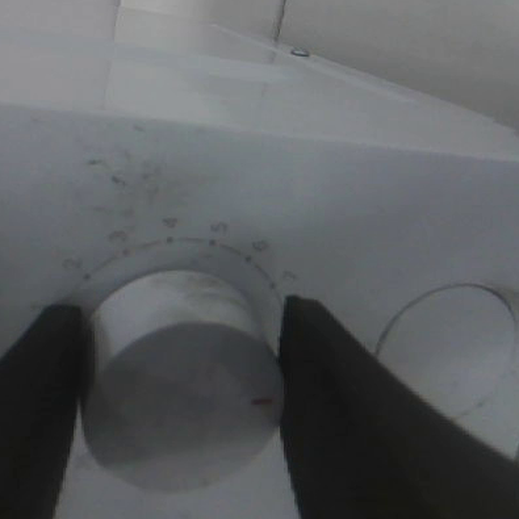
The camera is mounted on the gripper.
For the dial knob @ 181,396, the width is 3.3 centimetres.
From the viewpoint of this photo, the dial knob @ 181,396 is 11.1 centimetres away.
